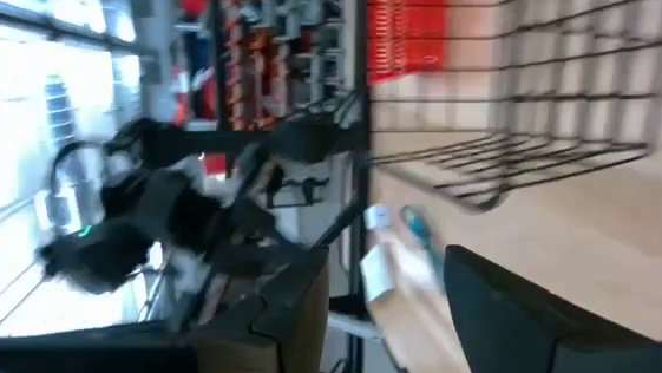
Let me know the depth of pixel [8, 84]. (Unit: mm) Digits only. 3227
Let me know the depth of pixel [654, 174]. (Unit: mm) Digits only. 208
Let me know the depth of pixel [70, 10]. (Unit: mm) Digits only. 3542
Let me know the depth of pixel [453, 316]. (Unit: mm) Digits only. 97
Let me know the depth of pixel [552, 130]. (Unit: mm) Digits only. 280
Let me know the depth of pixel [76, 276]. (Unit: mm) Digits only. 334
